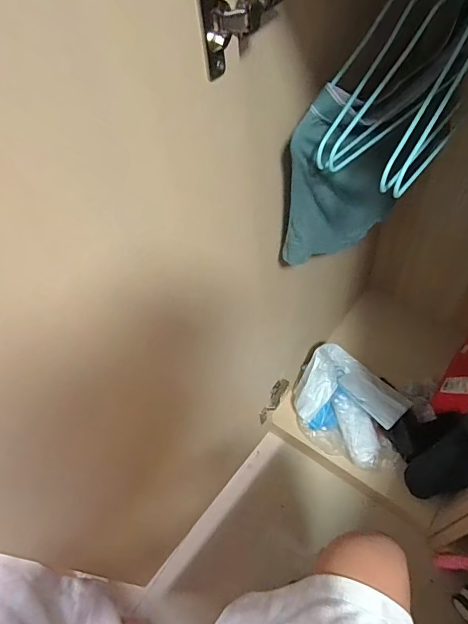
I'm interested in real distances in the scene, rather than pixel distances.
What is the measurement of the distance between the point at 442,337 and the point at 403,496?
0.435 m

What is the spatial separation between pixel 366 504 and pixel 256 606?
19.65 inches

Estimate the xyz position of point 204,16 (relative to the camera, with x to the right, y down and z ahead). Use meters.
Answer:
(-0.021, -0.215, 0.310)

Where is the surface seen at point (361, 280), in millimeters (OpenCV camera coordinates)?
(343, -84, 1104)

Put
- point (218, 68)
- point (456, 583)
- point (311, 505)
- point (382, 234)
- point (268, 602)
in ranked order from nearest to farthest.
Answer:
1. point (218, 68)
2. point (268, 602)
3. point (456, 583)
4. point (311, 505)
5. point (382, 234)

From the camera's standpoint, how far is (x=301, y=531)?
905mm

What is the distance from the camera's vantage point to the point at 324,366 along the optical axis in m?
0.925

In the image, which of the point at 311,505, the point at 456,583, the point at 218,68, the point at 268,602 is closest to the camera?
the point at 218,68

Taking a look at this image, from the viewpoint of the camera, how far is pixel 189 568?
2.909ft

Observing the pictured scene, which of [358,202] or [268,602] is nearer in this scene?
[268,602]

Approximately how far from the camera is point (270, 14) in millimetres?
388

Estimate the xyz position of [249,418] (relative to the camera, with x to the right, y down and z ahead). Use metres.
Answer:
(0.032, 0.219, 0.850)

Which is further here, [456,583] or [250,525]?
[250,525]

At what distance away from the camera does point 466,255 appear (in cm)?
92.6

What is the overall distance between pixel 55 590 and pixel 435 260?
958mm

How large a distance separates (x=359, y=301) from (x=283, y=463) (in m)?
0.472

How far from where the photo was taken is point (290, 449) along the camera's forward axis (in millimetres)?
982

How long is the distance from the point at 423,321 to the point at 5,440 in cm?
98.6

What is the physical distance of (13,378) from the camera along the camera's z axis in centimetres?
38.4

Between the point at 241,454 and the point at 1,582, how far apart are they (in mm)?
508

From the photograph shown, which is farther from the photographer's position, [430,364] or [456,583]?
[430,364]

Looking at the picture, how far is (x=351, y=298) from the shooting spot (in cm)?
112.0

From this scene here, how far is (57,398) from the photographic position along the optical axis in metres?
0.445
